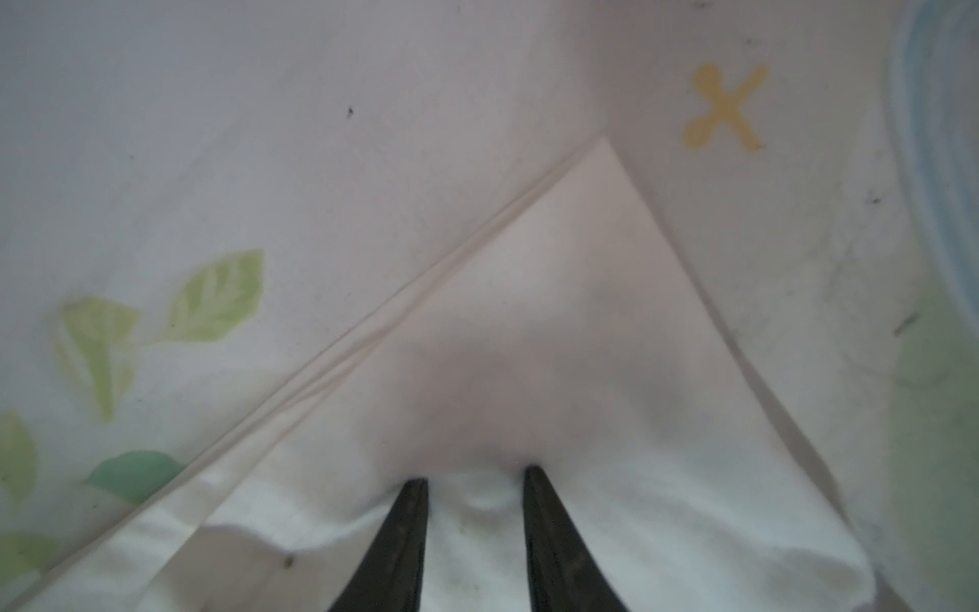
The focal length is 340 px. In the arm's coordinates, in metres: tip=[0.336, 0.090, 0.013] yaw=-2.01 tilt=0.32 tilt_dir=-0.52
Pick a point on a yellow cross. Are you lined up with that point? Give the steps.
Yellow cross: at (709, 83)
Where the gripper would land: (474, 485)
Gap right in the picture ≈ 0.057 m
Gap up in the picture ≈ 0.098 m
Picture right, in the arm's axes = (cos(yaw), sin(yaw)) = (cos(-2.01), sin(-2.01)) = (-0.425, -0.905)
Picture up, in the arm's axes = (-sin(yaw), cos(yaw)) = (0.905, -0.425)
Move = gap right × picture right + gap up × picture up = 0.057 × (-0.425, -0.905) + 0.098 × (0.905, -0.425) = (0.064, -0.093) m
Goal = tip + move = (0.336, 0.090) + (0.064, -0.093) = (0.400, -0.003) m
Distance to move = √(0.064² + (-0.093)²) = 0.113 m
Lined up (within 0.02 m)? 0.113 ≥ 0.02, so no
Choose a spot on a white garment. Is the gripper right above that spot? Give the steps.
White garment: at (548, 351)
Where the gripper would land: (474, 485)
Gap right in the picture ≈ 0.020 m
Gap up in the picture ≈ 0.036 m
Picture right, in the arm's axes = (cos(yaw), sin(yaw)) = (cos(-2.01), sin(-2.01)) = (-0.425, -0.905)
Picture up, in the arm's axes = (-sin(yaw), cos(yaw)) = (0.905, -0.425)
Move = gap right × picture right + gap up × picture up = 0.020 × (-0.425, -0.905) + 0.036 × (0.905, -0.425) = (0.024, -0.033) m
Goal = tip + move = (0.336, 0.090) + (0.024, -0.033) = (0.360, 0.057) m
Distance to move = √(0.024² + (-0.033)²) = 0.041 m
Lined up (within 0.02 m)? 0.041 ≥ 0.02, so no
